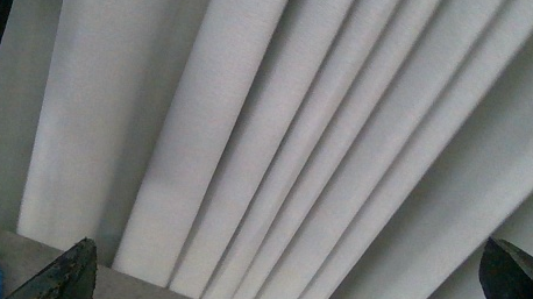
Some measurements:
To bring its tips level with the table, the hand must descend 0.307 m.
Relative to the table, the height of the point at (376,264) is 0.108 m.
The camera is 0.370 m above the table.
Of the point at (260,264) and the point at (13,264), the point at (260,264) is higher.
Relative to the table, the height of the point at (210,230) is 0.101 m.
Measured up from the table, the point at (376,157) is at 0.234 m.
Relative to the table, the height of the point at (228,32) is 0.277 m.
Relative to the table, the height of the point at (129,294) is 0.000 m.
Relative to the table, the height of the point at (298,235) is 0.127 m.
